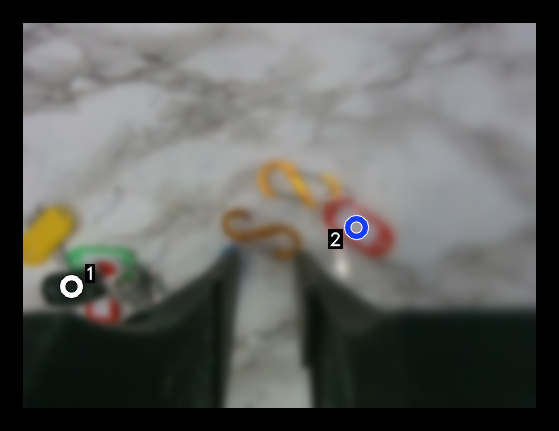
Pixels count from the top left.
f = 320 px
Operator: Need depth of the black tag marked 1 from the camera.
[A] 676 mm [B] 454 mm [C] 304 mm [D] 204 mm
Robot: D
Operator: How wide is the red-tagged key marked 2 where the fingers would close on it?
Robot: 22 mm
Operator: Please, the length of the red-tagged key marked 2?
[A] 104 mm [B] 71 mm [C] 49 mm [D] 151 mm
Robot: C
